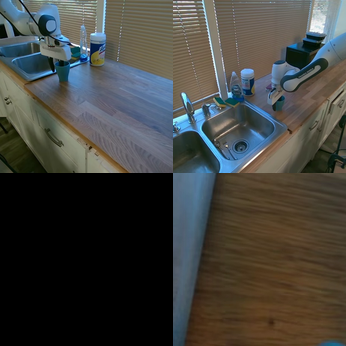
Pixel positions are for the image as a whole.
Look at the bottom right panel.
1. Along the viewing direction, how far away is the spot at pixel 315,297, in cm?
It's 18.6 centimetres away.
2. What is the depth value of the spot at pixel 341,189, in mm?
Close to 190 millimetres.
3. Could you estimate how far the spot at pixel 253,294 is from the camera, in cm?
Close to 18.3 centimetres.
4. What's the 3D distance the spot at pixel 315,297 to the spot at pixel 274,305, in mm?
Roughly 17 millimetres.
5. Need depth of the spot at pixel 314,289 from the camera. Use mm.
About 186 millimetres.
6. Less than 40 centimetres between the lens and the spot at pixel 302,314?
Yes
